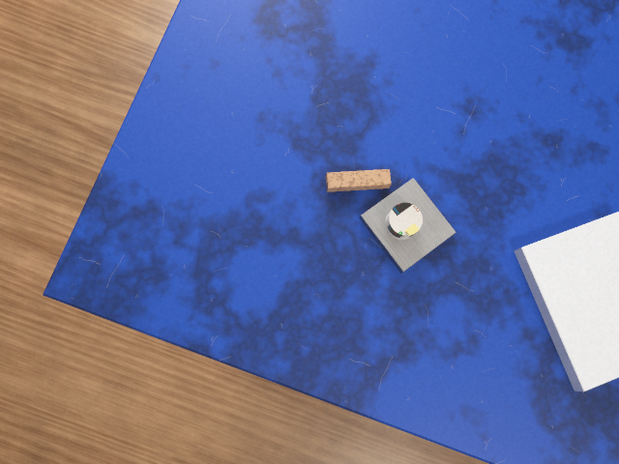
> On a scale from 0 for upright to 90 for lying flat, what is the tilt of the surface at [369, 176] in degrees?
90°
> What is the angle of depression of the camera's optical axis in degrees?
77°
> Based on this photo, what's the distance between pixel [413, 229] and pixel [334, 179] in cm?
9.3 cm
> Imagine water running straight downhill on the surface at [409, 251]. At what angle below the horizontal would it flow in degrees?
0°
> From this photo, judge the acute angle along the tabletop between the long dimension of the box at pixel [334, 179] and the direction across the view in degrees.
5°
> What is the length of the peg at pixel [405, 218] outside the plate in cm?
2.2 cm
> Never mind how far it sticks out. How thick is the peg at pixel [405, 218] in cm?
3.3 cm
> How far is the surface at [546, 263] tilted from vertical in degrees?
90°
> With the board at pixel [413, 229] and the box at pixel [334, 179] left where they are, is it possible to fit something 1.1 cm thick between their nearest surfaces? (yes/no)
no
